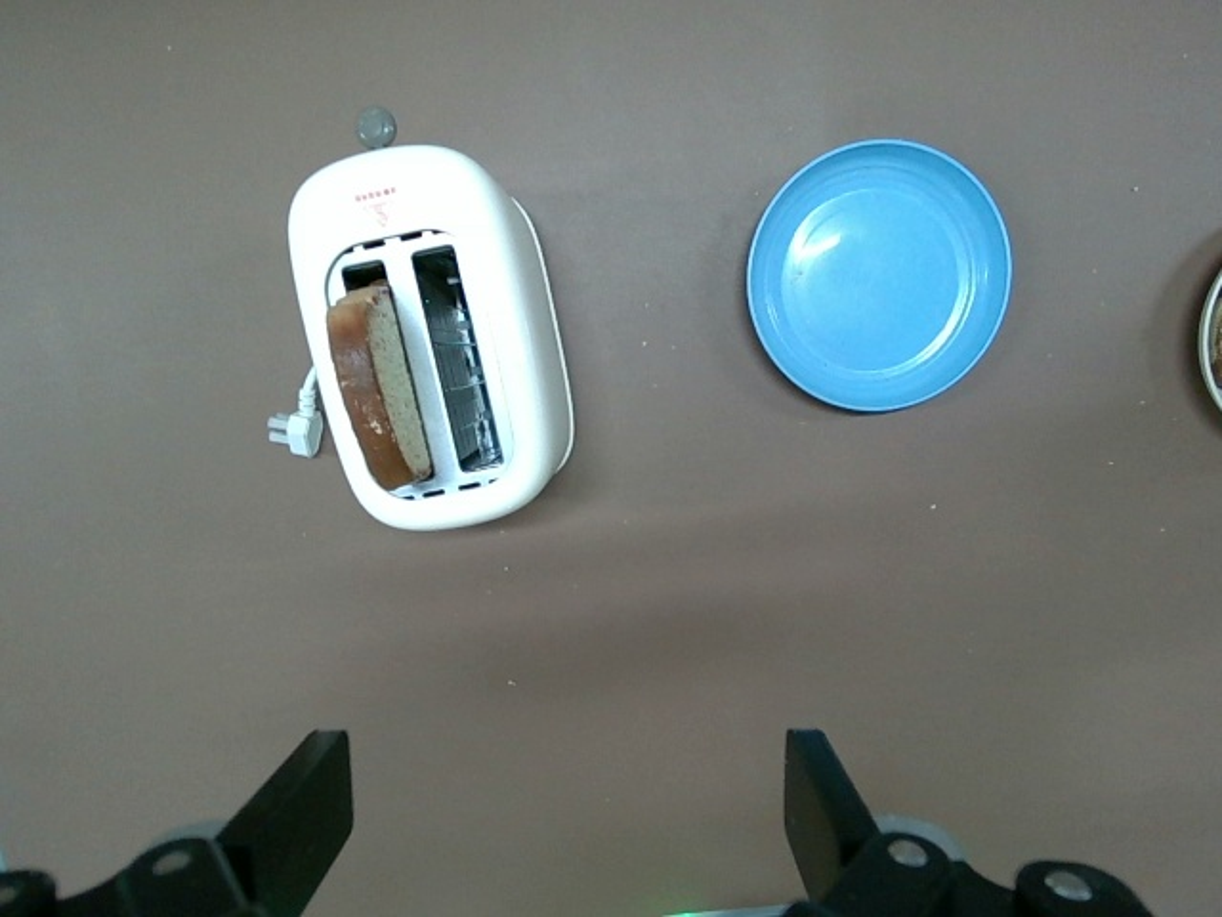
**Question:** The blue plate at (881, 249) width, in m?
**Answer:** roughly 0.196 meters

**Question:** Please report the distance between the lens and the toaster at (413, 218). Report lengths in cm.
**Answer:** roughly 41.3 centimeters

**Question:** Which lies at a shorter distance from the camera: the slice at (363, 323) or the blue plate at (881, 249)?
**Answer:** the slice

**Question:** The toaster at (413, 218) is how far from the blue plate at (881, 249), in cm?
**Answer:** roughly 35.1 centimeters

